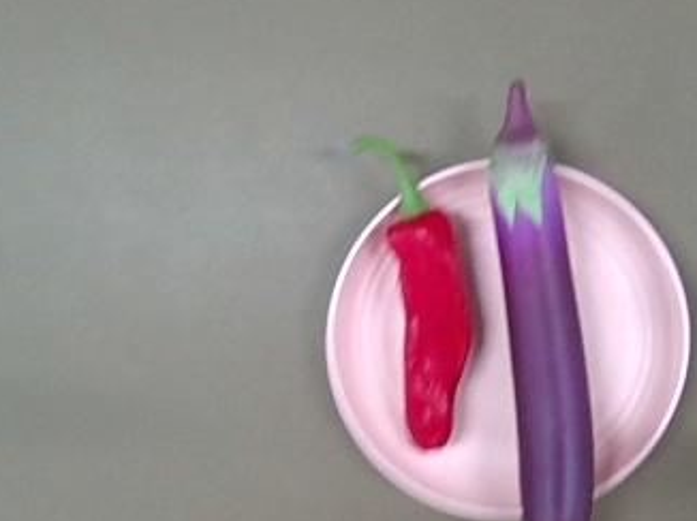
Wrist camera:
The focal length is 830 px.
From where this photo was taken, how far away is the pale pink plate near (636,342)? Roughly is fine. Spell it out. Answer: four hundred forty-eight millimetres
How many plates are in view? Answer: There is one plate in view.
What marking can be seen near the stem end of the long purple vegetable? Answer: A jagged pale green patch
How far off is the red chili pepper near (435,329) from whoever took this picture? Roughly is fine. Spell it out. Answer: four hundred forty millimetres
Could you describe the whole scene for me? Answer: A round pink plate sits on a plain grey surface, towards the right of the view. A red chili pepper with a curved green stem and a long purple eggplant lie side by side on it, with the eggplant extending past the plate's rim. The left side of the surface is empty.
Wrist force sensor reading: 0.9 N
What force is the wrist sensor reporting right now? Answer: The wrist force sensor is reporting 0.9 N.
